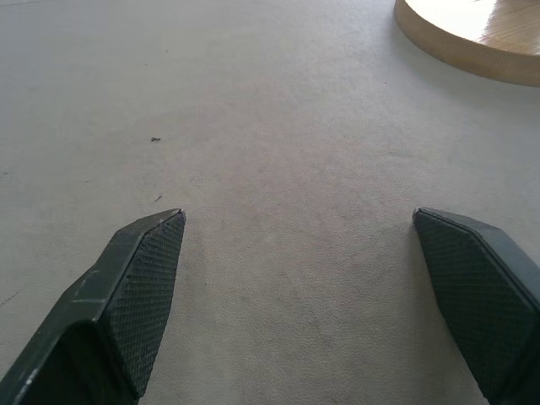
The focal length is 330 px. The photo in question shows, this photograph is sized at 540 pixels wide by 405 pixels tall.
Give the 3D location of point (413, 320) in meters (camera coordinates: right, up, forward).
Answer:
(0.039, -0.031, 0.088)

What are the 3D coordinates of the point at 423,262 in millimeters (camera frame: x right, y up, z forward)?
(46, -18, 98)

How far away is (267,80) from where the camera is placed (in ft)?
0.540

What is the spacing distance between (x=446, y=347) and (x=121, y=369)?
76 millimetres

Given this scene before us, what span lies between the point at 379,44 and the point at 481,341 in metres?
0.166

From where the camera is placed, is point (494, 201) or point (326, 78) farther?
point (326, 78)

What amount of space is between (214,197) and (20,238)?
67 mm

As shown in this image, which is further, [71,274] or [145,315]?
[71,274]

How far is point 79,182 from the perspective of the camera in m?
0.126

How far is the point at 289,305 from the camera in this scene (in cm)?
9.3

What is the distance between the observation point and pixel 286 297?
9.4 centimetres

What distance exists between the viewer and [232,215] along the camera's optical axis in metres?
0.113

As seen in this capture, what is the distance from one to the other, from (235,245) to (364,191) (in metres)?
0.049

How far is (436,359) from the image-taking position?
8.2cm

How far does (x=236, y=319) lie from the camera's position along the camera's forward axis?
9.1cm

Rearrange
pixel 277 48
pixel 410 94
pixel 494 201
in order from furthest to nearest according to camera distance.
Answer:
pixel 277 48
pixel 410 94
pixel 494 201

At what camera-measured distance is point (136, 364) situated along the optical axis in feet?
0.212

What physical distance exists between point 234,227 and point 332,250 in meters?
0.033

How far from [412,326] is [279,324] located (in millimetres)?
35

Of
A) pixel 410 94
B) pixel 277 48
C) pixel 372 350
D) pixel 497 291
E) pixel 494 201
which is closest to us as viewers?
pixel 497 291

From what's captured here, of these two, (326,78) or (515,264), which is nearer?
(515,264)

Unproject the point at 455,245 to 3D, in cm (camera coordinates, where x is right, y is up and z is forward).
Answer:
(4.4, -1.0, 7.8)

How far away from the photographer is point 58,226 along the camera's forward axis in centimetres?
11.4
